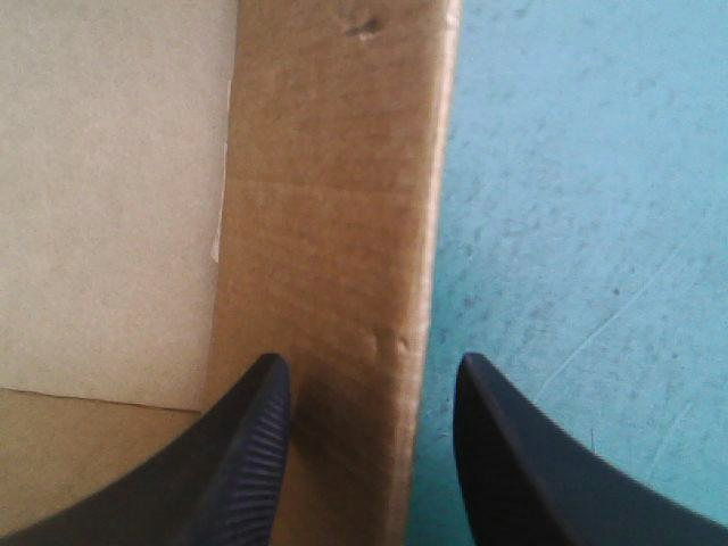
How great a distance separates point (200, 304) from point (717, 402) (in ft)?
0.613

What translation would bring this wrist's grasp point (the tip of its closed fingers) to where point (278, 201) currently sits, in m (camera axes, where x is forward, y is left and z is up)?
(0.026, 0.024, 0.044)

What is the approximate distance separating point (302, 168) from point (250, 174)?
4.0 centimetres

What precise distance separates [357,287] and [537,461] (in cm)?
4.5

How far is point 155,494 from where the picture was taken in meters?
0.070

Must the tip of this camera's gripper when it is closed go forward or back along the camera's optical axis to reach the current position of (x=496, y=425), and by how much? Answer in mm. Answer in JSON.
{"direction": "back", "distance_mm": 33}

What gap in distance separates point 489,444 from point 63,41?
0.193m

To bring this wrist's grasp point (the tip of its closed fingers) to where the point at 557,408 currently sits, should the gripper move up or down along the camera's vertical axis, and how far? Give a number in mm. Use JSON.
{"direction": "down", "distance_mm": 26}

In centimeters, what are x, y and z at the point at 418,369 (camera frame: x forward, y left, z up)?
(9.7, -1.0, -2.1)

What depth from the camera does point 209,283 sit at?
0.662ft

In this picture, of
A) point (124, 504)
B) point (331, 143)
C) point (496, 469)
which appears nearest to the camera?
point (124, 504)

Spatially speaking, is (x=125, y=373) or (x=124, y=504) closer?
(x=124, y=504)

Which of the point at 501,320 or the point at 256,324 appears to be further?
the point at 501,320

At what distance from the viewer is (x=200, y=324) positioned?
20.3 cm

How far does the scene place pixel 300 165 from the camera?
0.443 ft

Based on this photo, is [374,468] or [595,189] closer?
[374,468]

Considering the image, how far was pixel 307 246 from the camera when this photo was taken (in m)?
0.130

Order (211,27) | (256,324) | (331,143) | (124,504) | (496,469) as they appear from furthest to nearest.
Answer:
(211,27)
(256,324)
(331,143)
(496,469)
(124,504)

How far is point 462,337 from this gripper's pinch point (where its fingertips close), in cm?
8.7

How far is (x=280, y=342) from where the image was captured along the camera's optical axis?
143 mm

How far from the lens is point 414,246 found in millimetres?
95

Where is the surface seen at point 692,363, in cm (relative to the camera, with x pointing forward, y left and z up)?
(20.0, -11.6, -4.1)

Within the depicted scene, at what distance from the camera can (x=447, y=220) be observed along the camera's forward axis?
0.199 m

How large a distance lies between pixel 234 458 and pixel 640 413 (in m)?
0.172

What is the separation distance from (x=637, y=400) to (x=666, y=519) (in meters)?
0.153

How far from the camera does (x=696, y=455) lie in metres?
0.202

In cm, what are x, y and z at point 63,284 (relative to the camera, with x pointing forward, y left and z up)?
(20.2, 10.7, -1.4)
